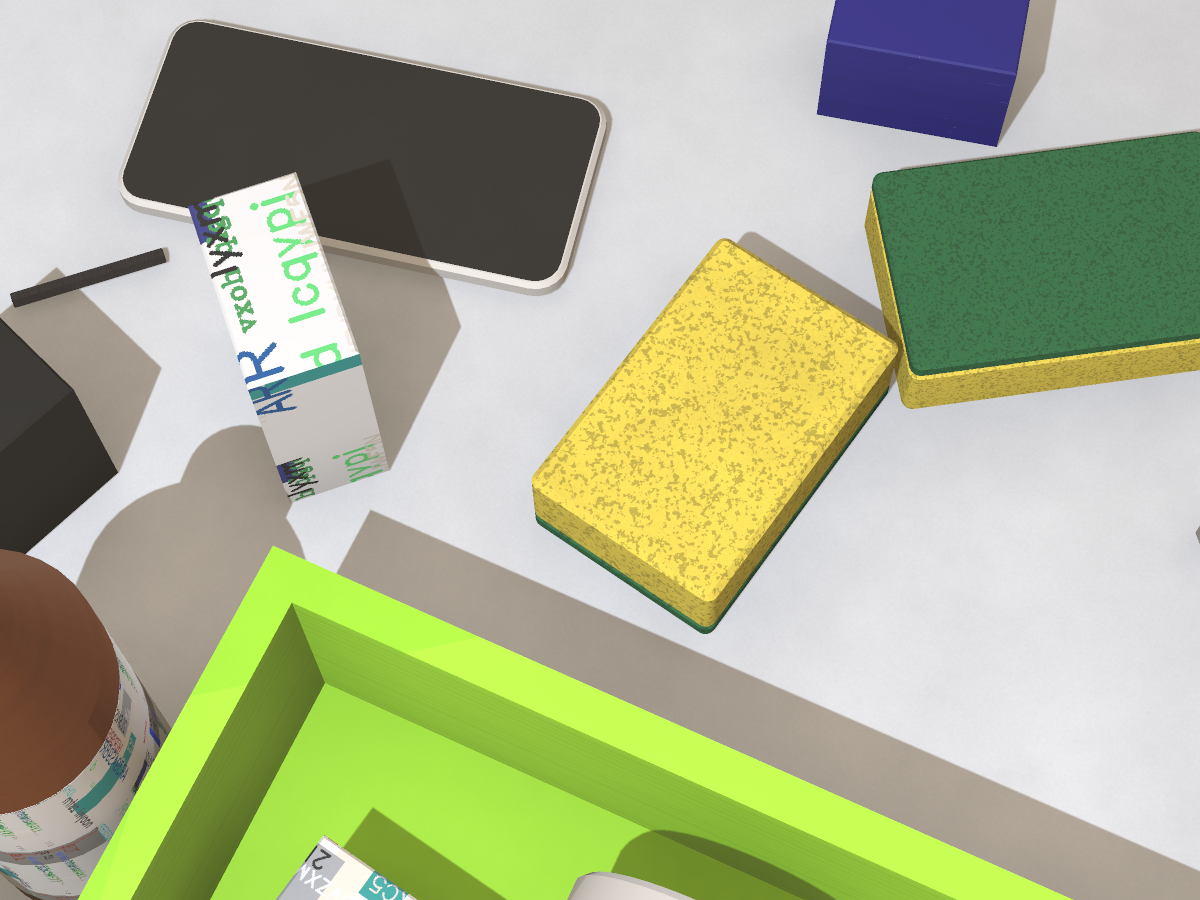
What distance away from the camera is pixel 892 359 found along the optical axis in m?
0.69

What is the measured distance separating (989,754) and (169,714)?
0.24 metres

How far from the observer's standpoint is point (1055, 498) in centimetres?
71.0

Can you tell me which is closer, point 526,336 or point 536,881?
point 536,881

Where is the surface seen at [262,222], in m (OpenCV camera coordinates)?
(-0.094, -0.064, 0.654)

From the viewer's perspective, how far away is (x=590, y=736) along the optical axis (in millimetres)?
606

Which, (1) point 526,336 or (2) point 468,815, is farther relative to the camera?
(1) point 526,336

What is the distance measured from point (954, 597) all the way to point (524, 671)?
15.3cm

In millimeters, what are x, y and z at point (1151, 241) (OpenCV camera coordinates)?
(167, -63, 708)

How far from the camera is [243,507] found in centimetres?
71.2

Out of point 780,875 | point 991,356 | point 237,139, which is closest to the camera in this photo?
point 780,875

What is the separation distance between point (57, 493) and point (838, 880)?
0.26m

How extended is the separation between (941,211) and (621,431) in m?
0.12

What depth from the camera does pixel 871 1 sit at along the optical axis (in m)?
0.73

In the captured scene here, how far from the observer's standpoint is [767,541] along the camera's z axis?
687 mm

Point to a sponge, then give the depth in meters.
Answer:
(713, 434), 0.684 meters

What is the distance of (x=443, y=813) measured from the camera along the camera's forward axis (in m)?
0.67

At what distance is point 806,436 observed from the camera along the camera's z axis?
2.242ft
